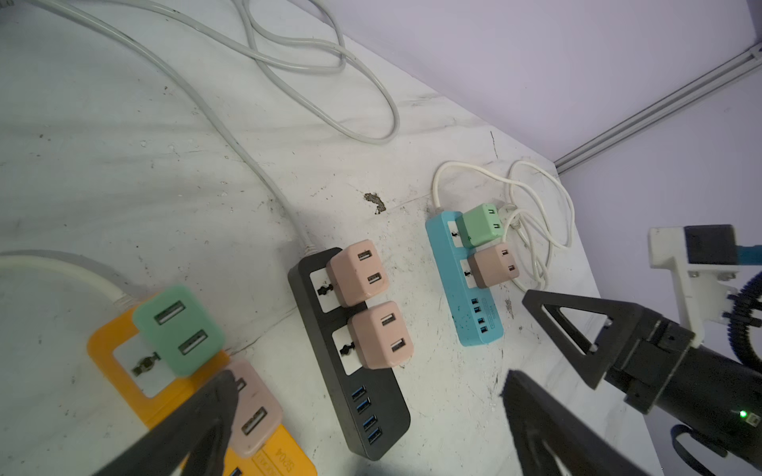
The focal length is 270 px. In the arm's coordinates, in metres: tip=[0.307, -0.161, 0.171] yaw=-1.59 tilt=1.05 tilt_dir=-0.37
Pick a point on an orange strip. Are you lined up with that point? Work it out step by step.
Orange strip: pixel (98, 346)
Going straight down, the gripper lands at: (272, 388)
Offset right in the image ≈ -0.103 m
Offset up in the image ≈ 0.020 m
Image right, in the arm's axes = (cos(yaw), sin(yaw)) = (cos(-1.59), sin(-1.59)) = (-0.019, -1.000)
Image up, in the arm's axes = (-sin(yaw), cos(yaw)) = (1.000, -0.019)
Move = offset right * image right + offset up * image up = -0.103 * (-0.019, -1.000) + 0.020 * (1.000, -0.019) = (0.022, 0.103) m
Target = tip + move = (0.307, -0.161) + (0.022, 0.103) = (0.329, -0.058) m
Length of the move = sqrt(0.022^2 + 0.103^2) = 0.105 m
Lined up (within 0.02 m)? 0.105 >= 0.02, so no
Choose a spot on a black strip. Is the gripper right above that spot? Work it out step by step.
Black strip: pixel (392, 411)
Going straight down, the gripper lands at: (272, 388)
Offset right in the image ≈ 0.093 m
Offset up in the image ≈ -0.017 m
Image right, in the arm's axes = (cos(yaw), sin(yaw)) = (cos(-1.59), sin(-1.59)) = (-0.019, -1.000)
Image up, in the arm's axes = (-sin(yaw), cos(yaw)) = (1.000, -0.019)
Move = offset right * image right + offset up * image up = 0.093 * (-0.019, -1.000) + (-0.017) * (1.000, -0.019) = (-0.019, -0.093) m
Target = tip + move = (0.307, -0.161) + (-0.019, -0.093) = (0.288, -0.254) m
Length of the move = sqrt((-0.019)^2 + (-0.093)^2) = 0.095 m
Lined up (within 0.02 m)? 0.095 >= 0.02, so no
